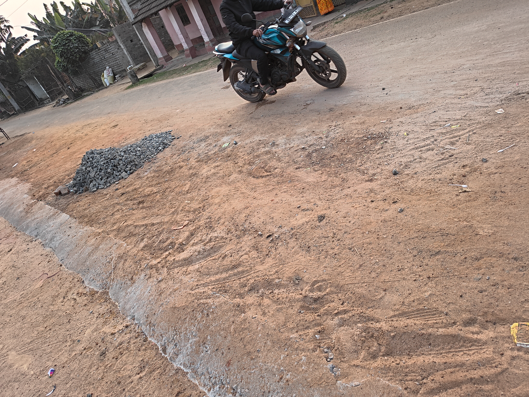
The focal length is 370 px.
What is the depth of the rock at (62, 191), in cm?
522.0
